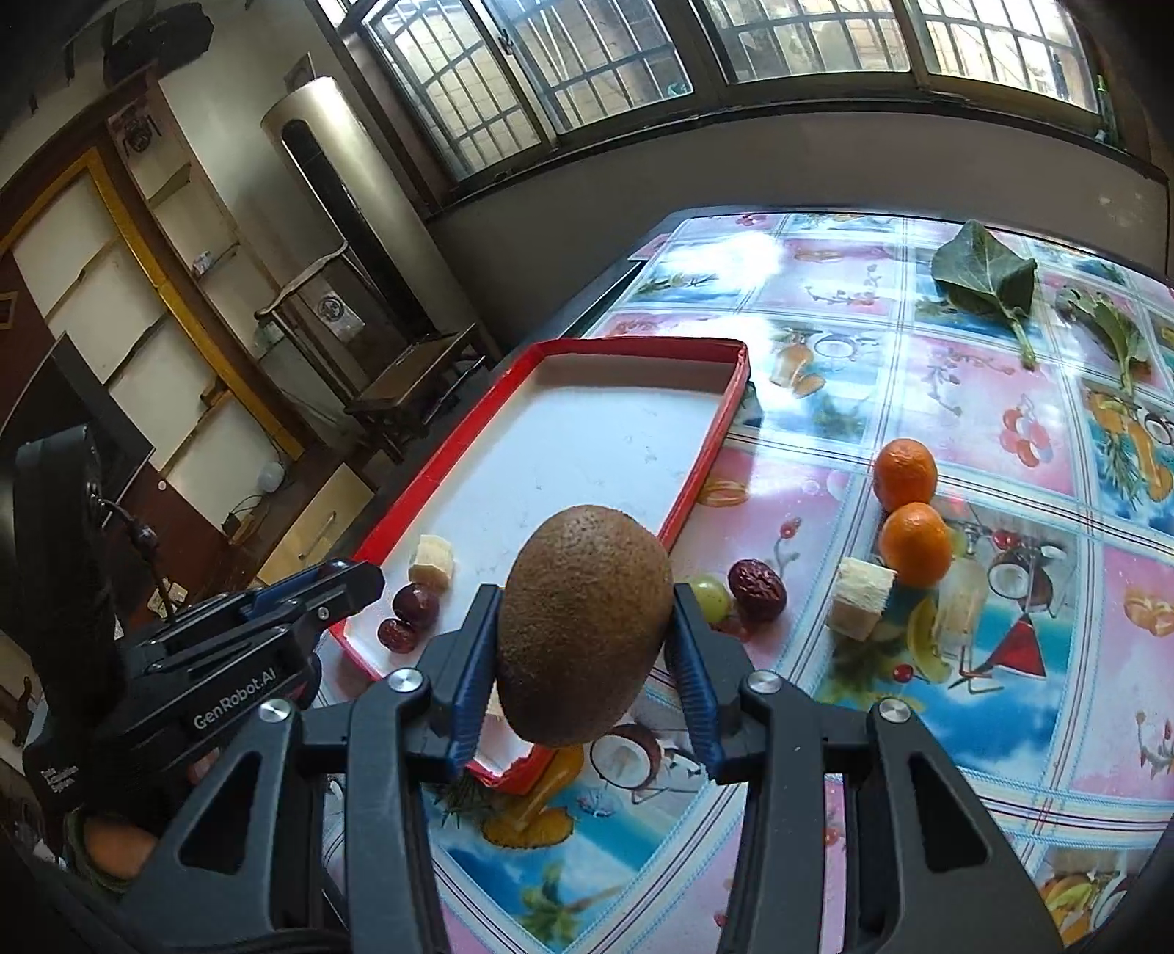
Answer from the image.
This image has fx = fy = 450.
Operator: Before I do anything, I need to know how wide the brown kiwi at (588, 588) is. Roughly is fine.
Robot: about 4 cm
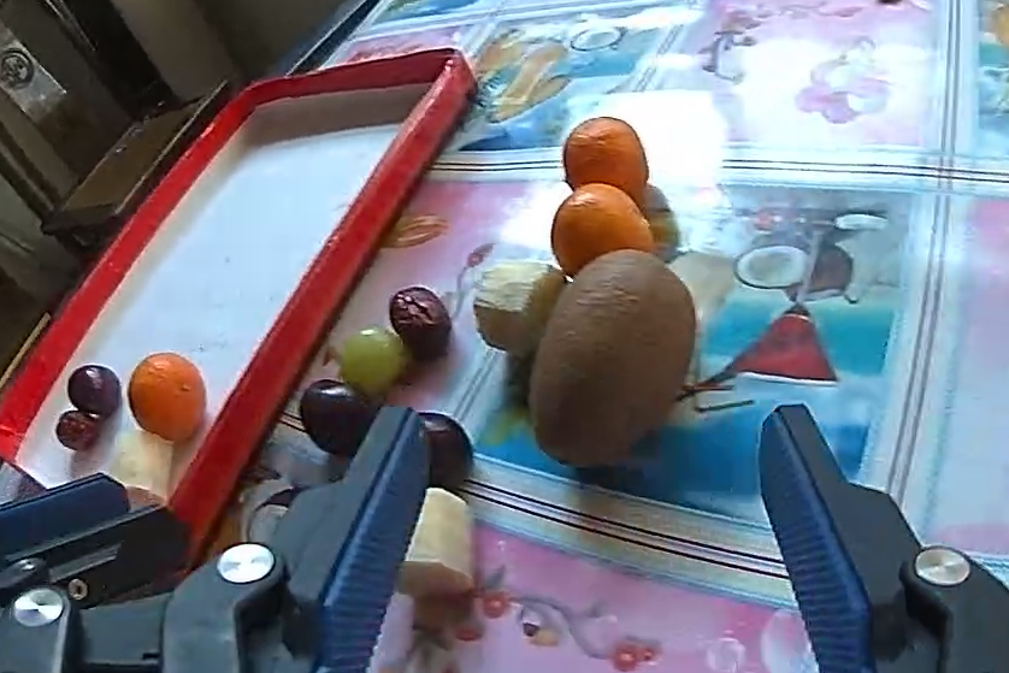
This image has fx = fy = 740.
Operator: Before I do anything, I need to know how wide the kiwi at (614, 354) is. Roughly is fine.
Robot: about 4 cm
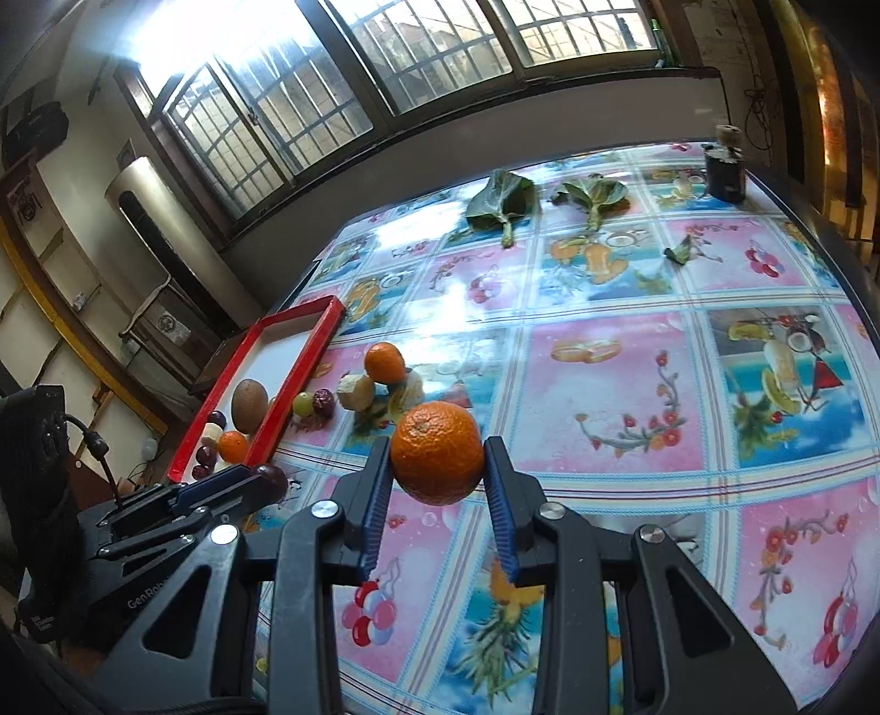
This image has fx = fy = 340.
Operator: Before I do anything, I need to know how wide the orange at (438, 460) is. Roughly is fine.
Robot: about 3 cm
